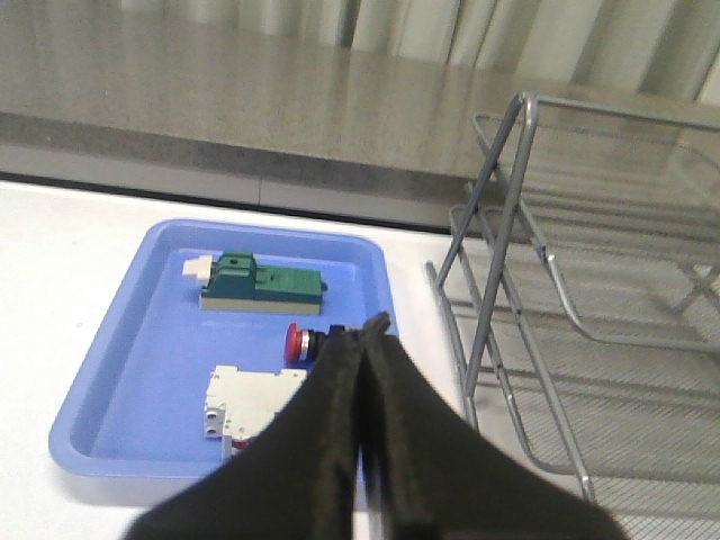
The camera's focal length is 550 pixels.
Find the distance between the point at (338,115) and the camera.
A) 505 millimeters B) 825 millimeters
B
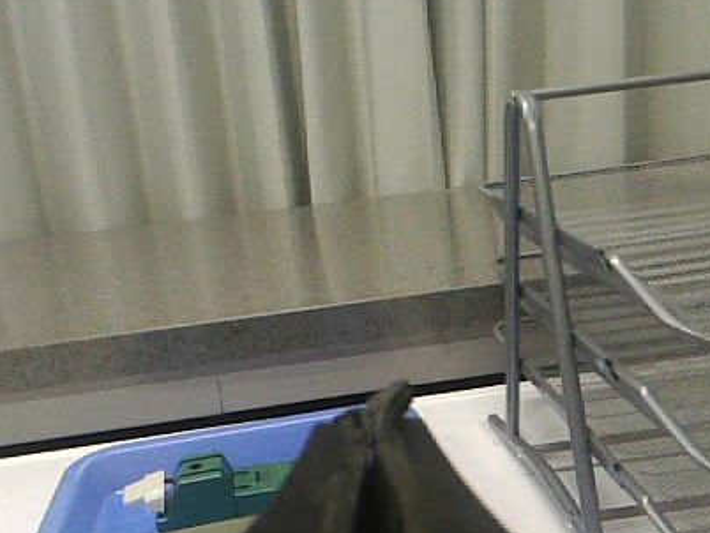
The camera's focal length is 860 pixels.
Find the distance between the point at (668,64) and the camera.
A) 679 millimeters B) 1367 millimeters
B
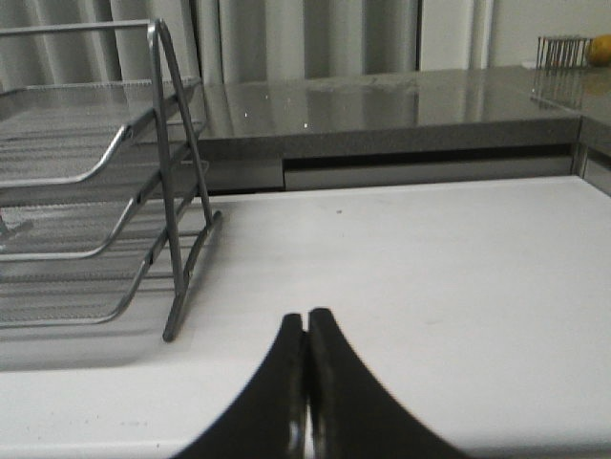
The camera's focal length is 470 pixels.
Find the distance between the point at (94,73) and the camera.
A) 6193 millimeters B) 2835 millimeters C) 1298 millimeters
C
